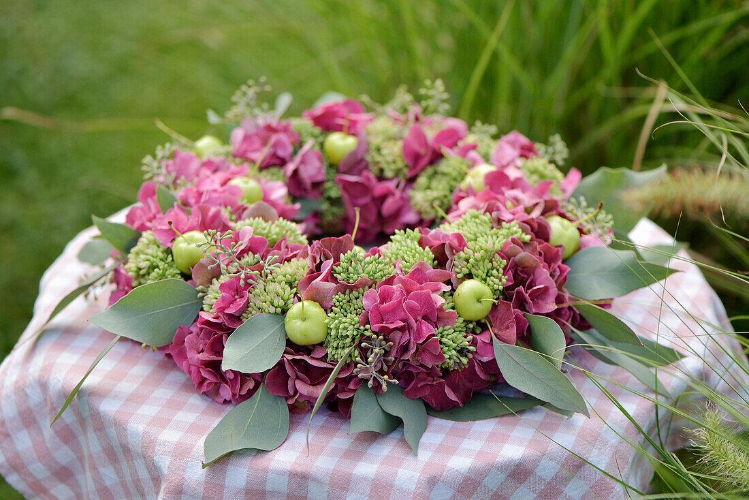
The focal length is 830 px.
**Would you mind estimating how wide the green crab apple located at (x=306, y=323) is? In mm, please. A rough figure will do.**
26

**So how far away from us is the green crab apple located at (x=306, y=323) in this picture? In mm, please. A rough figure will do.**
504

